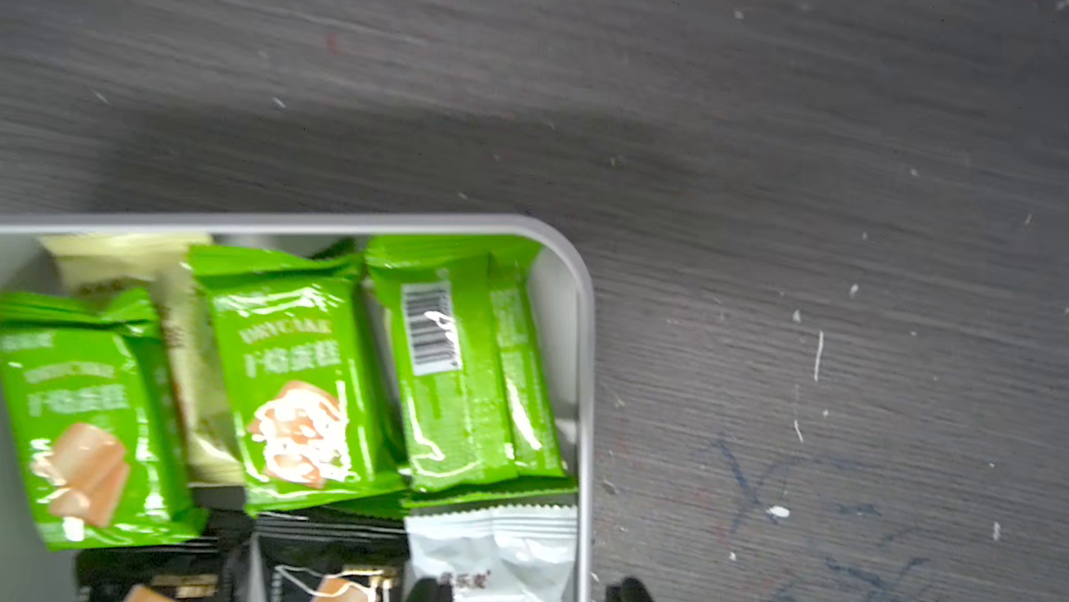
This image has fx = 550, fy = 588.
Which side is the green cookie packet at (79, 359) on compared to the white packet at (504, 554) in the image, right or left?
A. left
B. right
A
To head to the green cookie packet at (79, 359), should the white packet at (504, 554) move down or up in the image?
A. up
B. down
A
